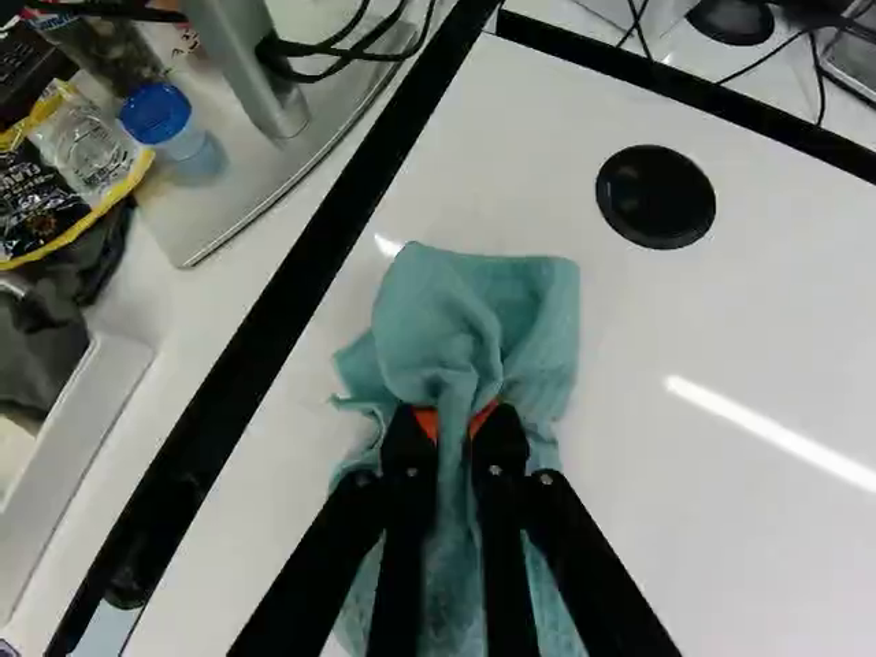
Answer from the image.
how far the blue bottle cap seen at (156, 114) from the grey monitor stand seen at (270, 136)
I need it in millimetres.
Approx. 88 mm.

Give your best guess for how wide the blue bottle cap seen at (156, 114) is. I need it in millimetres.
Approx. 55 mm.

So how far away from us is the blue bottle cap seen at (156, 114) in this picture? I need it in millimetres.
Approx. 272 mm.

